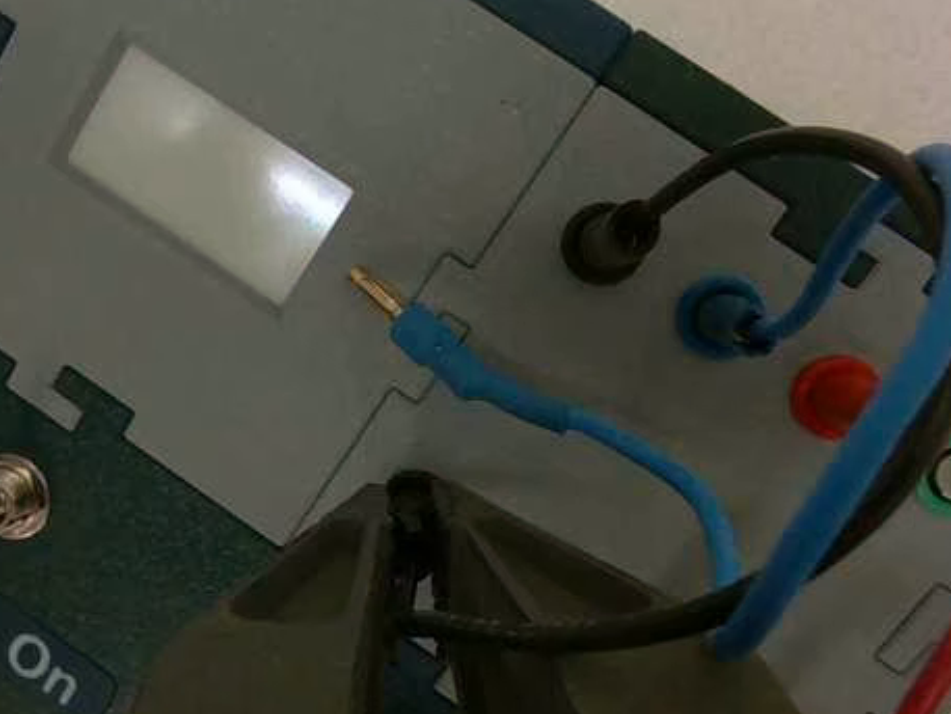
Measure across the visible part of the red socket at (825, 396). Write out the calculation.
Real size ≈ 1.4 cm
Edge pixels: (803, 428), (854, 357)
Size in the image = √((854 - 803)² + (428 - 357)²) = 87 px
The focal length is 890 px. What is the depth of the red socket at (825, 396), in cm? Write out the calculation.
Distance from the camera = focal length × real size / size in the image = 890 × 1.4 / 87 = 14.3 cm
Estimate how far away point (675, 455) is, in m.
0.153
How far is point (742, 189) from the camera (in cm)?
14.6
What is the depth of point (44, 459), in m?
0.172
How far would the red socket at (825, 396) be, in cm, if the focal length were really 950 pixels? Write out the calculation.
Distance from the camera = focal length × real size / size in the image = 950 × 1.4 / 87 = 15.3 cm
